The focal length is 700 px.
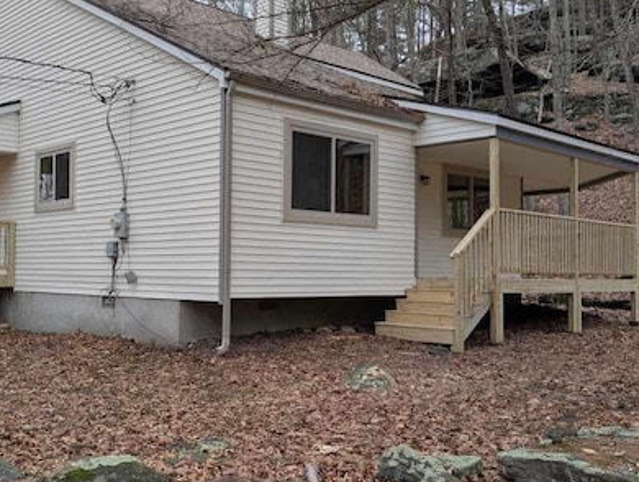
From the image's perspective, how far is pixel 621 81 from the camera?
90.0ft

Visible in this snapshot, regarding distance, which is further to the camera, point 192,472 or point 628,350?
point 628,350

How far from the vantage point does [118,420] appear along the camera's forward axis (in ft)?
19.9

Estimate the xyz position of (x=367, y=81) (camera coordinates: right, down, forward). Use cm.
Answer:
(90, -307, 1368)

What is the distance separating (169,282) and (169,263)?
0.27m

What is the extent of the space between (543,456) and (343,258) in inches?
254

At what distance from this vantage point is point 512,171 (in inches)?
567

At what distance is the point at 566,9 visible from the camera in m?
26.8

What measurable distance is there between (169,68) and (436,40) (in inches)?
903

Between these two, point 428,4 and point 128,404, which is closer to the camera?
point 128,404

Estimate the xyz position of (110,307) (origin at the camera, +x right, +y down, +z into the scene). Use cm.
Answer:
(-315, 100, 1029)

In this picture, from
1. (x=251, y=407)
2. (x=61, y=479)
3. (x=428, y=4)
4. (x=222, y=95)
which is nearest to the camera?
(x=61, y=479)

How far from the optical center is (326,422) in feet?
19.7

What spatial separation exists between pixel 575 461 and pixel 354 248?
22.2 feet

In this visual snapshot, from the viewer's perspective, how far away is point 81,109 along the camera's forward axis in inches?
435

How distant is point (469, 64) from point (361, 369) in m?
22.7

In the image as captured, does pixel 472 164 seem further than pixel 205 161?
Yes

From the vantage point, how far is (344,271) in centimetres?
1038

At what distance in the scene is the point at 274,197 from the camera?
31.2 feet

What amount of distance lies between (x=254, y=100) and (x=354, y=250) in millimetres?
2738

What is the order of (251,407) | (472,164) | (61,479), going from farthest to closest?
(472,164), (251,407), (61,479)

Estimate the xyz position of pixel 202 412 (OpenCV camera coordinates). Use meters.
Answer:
(-1.09, 1.58, 6.37)

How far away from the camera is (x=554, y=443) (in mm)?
4562
